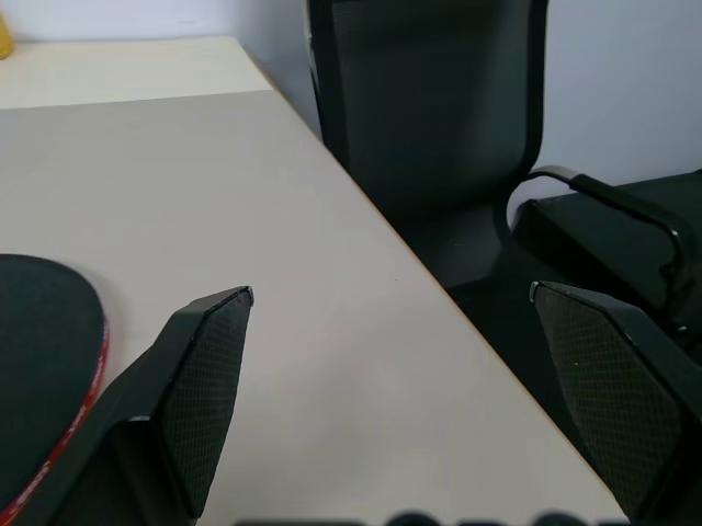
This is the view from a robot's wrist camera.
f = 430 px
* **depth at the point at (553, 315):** 0.096 m.
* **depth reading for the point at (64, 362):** 0.204 m.
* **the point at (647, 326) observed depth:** 0.075 m.
